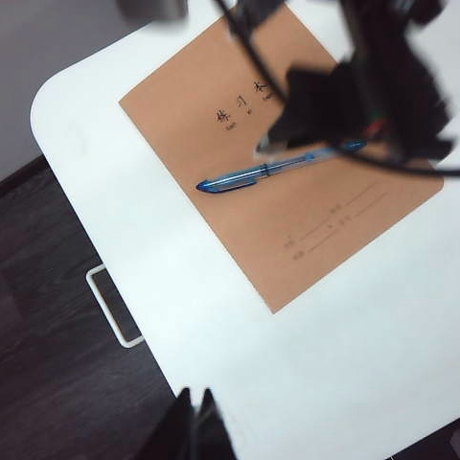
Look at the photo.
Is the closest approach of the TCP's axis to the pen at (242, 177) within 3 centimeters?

no

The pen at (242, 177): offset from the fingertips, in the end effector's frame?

right 1.1 centimeters, down 6.7 centimeters, forward 29.8 centimeters

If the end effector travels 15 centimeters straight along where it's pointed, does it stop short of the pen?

yes

